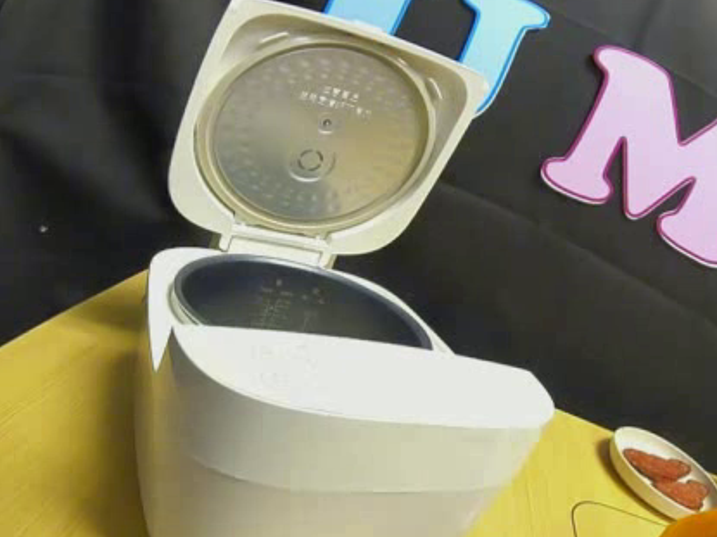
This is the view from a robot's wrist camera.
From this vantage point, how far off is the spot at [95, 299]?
The distance between the lens and the spot at [95, 299] is 66.3cm.

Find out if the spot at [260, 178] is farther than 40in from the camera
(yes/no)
no

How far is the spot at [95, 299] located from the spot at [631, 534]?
The estimated distance from the spot at [631, 534] to the spot at [95, 299] is 74.6cm.

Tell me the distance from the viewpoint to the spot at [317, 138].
The estimated depth of the spot at [317, 138] from the camera is 48.5cm.

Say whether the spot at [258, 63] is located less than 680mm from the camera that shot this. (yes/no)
yes

